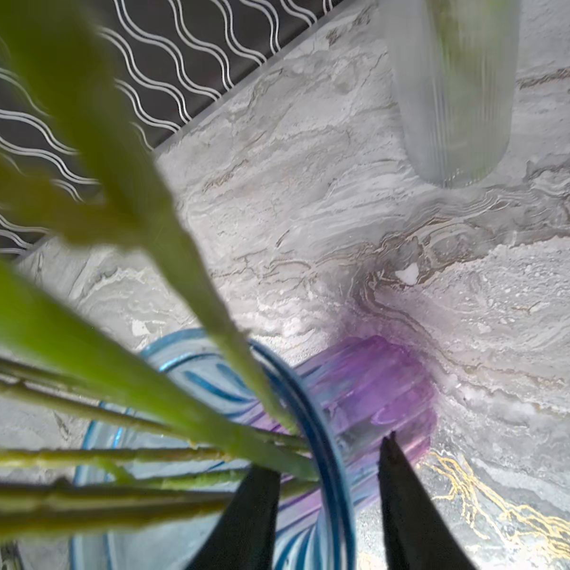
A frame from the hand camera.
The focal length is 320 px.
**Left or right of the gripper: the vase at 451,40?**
Pretty sure it's right.

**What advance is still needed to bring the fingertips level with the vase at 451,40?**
I'd say 147mm.

